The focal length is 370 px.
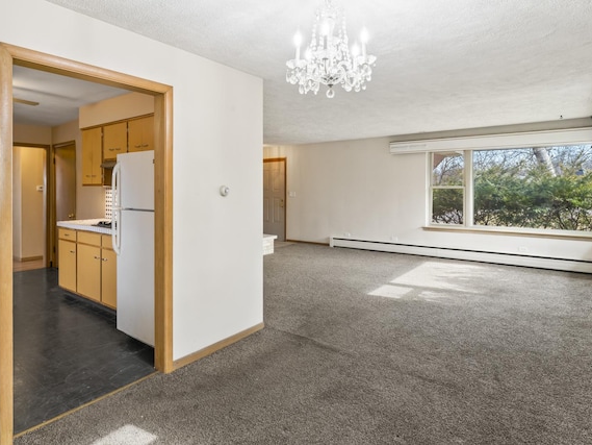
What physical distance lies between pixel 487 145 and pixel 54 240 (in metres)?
7.55

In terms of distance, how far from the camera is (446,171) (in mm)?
7163

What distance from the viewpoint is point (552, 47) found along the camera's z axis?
9.22ft

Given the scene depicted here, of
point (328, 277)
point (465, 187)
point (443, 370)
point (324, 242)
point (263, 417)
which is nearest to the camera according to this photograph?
point (263, 417)

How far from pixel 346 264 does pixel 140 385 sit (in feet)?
14.9

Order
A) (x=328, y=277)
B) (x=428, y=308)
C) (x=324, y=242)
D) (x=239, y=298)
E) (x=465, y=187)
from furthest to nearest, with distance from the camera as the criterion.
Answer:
(x=324, y=242) → (x=465, y=187) → (x=328, y=277) → (x=428, y=308) → (x=239, y=298)

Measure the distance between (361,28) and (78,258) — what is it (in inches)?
149

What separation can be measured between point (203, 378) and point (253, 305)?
94cm

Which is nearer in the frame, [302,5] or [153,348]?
[302,5]

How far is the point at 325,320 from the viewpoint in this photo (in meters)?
3.65

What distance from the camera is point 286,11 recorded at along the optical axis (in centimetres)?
215

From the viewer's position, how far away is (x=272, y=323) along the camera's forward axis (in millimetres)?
3539

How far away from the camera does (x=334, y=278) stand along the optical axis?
5.41 meters

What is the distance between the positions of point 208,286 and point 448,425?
1.85m

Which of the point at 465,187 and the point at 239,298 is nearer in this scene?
the point at 239,298

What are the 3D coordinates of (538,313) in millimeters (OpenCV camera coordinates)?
(2531, 947, 3929)

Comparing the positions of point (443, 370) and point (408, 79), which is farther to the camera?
point (408, 79)

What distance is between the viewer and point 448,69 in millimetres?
3305

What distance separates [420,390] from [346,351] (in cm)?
69

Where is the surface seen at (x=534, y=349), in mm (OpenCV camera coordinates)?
(1910, 1019, 3016)

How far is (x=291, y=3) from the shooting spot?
81.0 inches

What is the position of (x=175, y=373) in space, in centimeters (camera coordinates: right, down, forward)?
(-85, 106, 255)

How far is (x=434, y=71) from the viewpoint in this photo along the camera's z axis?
3.36 metres
